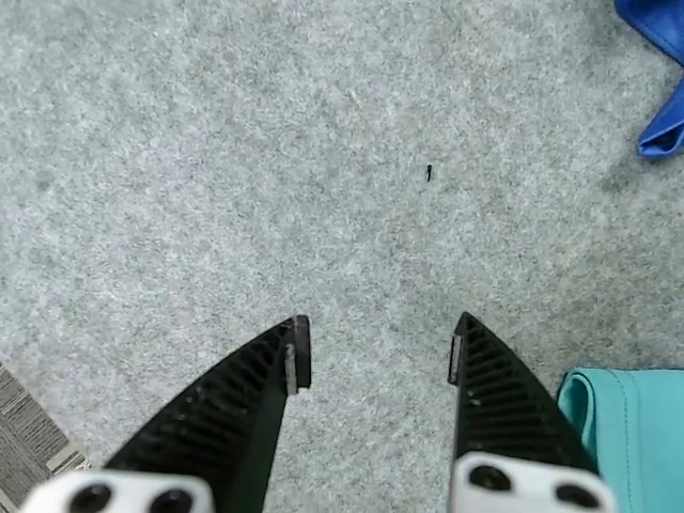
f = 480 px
Q1. Please tell me the depth of the spot at pixel (x=516, y=112) as seen from the camera.
A1. 20.7 cm

Q2. Find the depth of the blue shirt at (x=661, y=22).
A2. 19.6 cm

Q3. At what distance from the camera does the spot at pixel (x=213, y=127) appear?
A3. 22.2 cm

Q4. What's the camera depth reading for the spot at pixel (x=352, y=150)?
A4. 21.7 cm

Q5. What distance is the spot at pixel (x=517, y=294) from the camera at?
A5. 21.7 cm

Q6. Tell me how far it is between the blue shirt at (x=661, y=22) and the spot at pixel (x=603, y=182).
A6. 6.7 cm

Q7. The spot at pixel (x=516, y=112) is how far from the spot at pixel (x=226, y=294)?
A7. 15.4 cm

